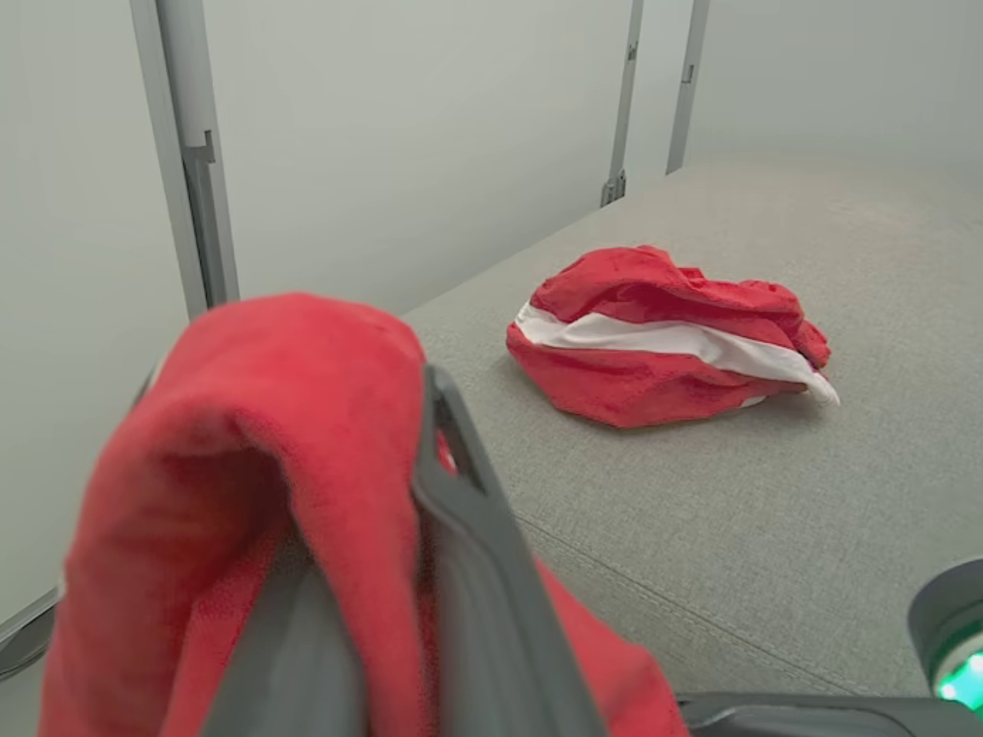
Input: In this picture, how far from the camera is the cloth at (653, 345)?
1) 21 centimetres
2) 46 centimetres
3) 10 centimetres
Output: 2
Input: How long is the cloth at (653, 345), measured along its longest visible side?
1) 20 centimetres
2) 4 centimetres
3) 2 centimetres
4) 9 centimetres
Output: 1
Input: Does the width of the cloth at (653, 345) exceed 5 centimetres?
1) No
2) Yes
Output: 2
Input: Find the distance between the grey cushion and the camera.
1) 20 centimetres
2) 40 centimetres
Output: 2
